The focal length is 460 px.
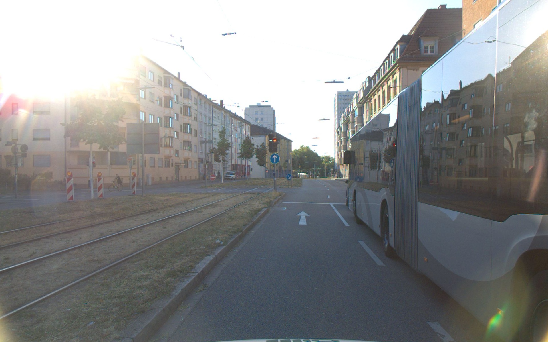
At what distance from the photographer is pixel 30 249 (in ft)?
30.1

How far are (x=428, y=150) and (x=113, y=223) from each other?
10806 millimetres

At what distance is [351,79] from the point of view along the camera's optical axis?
37.8 metres

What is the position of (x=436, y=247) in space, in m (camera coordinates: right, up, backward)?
(1.85, -0.88, -5.38)

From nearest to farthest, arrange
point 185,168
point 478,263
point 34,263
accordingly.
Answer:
1. point 478,263
2. point 34,263
3. point 185,168

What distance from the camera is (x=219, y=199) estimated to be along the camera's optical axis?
85.8 feet

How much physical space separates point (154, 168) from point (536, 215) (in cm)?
6231

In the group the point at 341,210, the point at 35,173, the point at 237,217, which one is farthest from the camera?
the point at 35,173

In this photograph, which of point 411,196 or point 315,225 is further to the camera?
point 315,225

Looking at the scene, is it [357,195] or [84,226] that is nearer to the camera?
[84,226]

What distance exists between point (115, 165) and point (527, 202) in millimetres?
53717

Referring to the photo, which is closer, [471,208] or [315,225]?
[471,208]

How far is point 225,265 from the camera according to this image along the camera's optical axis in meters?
7.50

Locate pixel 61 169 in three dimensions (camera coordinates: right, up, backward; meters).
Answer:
(-24.06, -0.13, -51.04)

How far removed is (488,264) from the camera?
3.85 metres

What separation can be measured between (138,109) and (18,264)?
1981 inches

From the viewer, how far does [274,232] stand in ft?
39.0

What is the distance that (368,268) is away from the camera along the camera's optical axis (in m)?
7.49

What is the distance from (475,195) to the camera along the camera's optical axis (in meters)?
4.23

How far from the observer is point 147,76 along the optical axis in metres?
60.3

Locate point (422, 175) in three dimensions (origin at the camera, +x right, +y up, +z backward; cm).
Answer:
(194, -9, -623)

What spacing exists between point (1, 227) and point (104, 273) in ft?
25.1

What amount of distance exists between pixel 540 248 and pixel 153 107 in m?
62.8
